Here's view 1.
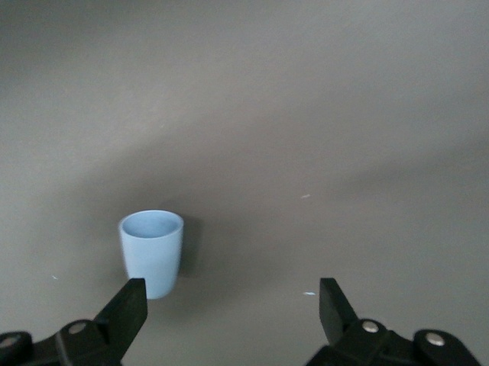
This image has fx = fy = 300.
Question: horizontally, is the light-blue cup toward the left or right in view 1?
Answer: left

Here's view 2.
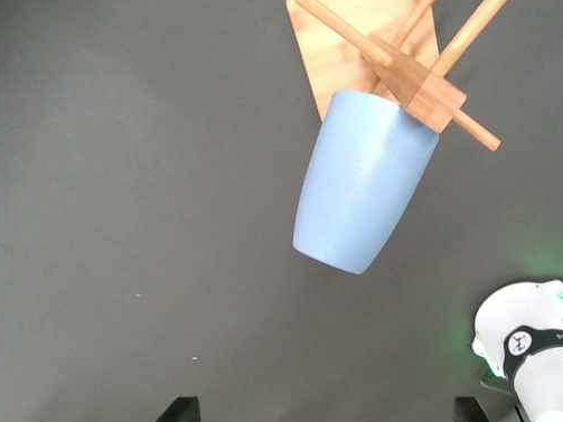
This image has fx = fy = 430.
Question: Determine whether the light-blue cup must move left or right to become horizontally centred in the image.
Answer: left

